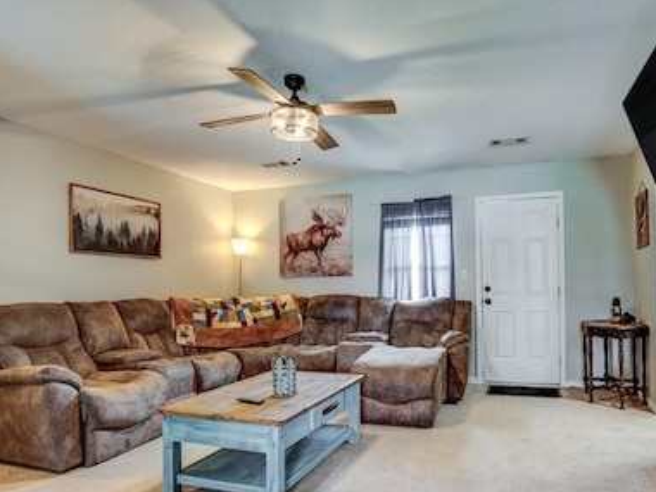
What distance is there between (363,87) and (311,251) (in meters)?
2.81

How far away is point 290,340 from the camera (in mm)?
4746

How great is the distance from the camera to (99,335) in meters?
3.70

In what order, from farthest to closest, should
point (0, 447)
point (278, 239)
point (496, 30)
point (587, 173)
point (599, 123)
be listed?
point (278, 239) → point (587, 173) → point (599, 123) → point (0, 447) → point (496, 30)

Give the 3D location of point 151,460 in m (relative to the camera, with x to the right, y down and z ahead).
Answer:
(-1.06, 1.33, 2.71)

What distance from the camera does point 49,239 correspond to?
12.7ft

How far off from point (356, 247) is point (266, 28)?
316cm

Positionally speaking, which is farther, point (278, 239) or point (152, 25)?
point (278, 239)

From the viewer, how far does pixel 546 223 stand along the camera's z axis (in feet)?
14.1

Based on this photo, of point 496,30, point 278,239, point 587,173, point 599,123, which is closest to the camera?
point 496,30

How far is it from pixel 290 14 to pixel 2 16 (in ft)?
4.43

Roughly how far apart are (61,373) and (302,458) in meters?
1.50

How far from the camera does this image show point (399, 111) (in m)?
3.21

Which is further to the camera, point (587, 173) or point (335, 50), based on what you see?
point (587, 173)

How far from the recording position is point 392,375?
3131 millimetres

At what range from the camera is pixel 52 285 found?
387 centimetres

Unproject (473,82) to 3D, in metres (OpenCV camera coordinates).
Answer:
(0.94, -1.03, 2.72)

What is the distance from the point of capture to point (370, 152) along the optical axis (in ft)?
13.7

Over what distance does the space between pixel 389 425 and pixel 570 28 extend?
2744 mm

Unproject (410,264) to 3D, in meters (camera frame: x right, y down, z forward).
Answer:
(0.97, 0.23, 4.82)

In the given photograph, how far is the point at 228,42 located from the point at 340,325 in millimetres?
3103

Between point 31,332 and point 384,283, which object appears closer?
point 31,332

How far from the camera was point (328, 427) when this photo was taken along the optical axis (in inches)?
115
